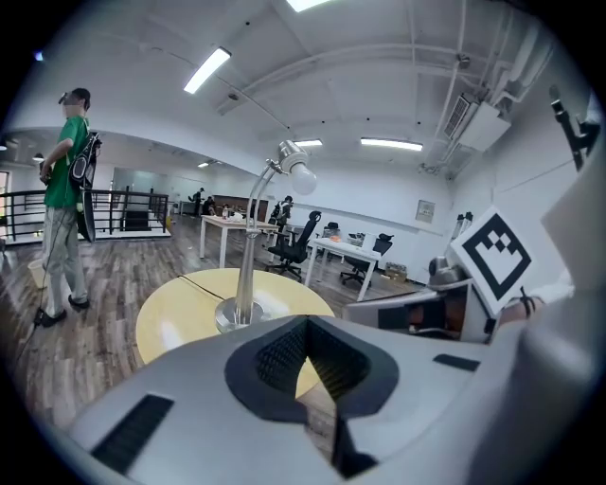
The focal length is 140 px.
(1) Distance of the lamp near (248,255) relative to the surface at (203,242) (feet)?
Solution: About 8.1 ft.
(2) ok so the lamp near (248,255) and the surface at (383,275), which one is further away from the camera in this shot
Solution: The surface at (383,275).
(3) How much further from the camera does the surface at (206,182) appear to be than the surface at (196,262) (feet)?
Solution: About 9.8 ft.
